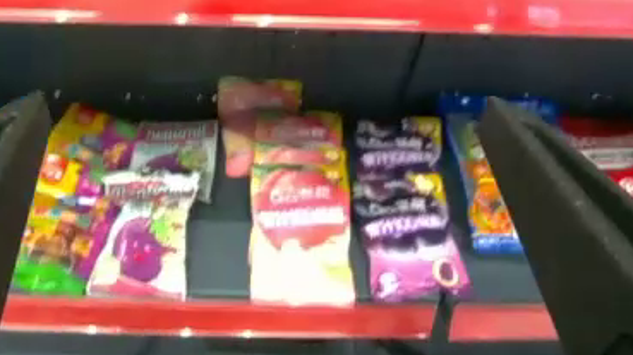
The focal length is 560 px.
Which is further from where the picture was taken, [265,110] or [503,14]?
[265,110]

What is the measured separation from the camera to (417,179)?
0.73m

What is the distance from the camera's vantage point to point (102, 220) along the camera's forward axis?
24.53 inches

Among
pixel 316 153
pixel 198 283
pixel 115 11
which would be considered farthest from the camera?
pixel 316 153

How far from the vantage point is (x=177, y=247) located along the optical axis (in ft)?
2.01

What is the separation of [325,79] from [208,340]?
0.50m

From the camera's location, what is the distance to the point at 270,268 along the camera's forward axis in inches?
24.92

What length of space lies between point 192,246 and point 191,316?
7.9cm

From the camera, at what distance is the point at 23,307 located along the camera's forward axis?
57.3cm

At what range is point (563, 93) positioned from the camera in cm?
84.6

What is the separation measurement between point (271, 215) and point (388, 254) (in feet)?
0.45

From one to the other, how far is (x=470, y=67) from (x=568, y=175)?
70.7cm

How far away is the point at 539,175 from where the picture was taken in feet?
0.37

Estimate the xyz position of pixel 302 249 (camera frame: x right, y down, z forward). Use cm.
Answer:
(-1.7, 8.0, 64.6)

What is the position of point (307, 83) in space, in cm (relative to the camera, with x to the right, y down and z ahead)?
(-1.3, -12.8, 77.2)

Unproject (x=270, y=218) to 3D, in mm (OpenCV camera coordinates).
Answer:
(-54, 47, 651)

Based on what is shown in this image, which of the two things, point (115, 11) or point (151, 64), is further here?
point (151, 64)

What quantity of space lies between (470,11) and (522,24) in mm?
30

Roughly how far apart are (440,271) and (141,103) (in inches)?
17.32

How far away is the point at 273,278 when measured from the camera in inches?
24.77

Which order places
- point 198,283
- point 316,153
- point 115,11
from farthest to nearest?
point 316,153 → point 198,283 → point 115,11

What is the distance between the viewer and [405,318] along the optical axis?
0.65m

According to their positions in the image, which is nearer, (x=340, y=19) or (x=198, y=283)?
(x=340, y=19)
